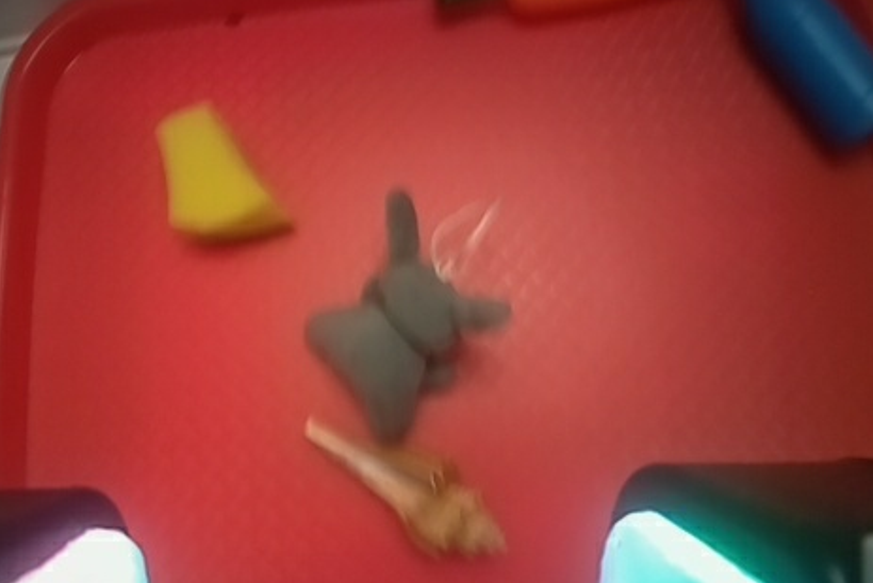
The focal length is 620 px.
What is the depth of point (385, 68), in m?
0.29
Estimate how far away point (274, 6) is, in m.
0.30
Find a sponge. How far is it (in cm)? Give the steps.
Pixel: (219, 200)
Endpoints: (162, 123), (241, 238)
Span in the image = √((241 - 162)² + (238 - 123)²) = 140 px
Real span ≈ 6.1 cm
Distance from the camera = focal length · real span / span in the image = 620 · 6.1 / 140 = 27.0 cm
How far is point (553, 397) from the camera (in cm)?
25.0
